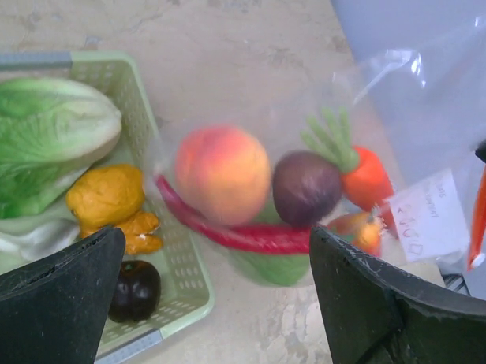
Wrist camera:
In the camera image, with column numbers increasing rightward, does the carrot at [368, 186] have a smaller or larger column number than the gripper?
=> larger
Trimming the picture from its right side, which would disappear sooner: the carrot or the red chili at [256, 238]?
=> the carrot
